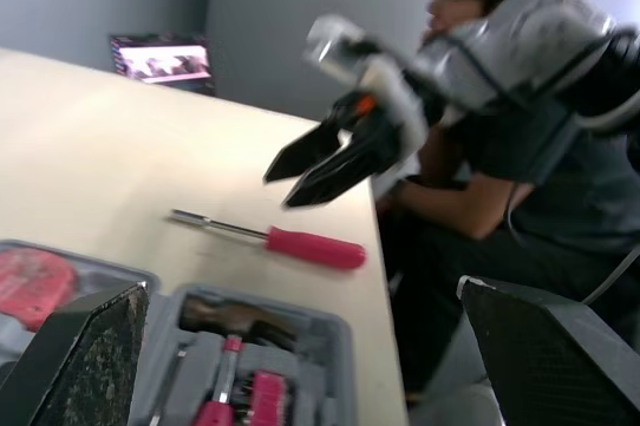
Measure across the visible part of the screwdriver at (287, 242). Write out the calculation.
True size ≈ 17.0 cm
Endpoints: (170, 216), (365, 260)
Size in pixels = √((365 − 170)² + (260 − 216)²) = 200 px
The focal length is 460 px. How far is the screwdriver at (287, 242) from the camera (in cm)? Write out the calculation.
Distance from the camera = focal length × true size / size in pixels = 460 × 17.0 / 200 = 39.1 cm
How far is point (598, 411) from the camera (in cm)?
6.2
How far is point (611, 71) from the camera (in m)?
0.304
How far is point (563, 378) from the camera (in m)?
0.069
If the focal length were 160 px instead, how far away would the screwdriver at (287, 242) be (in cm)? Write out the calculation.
Distance from the camera = focal length × true size / size in pixels = 160 × 17.0 / 200 = 13.6 cm
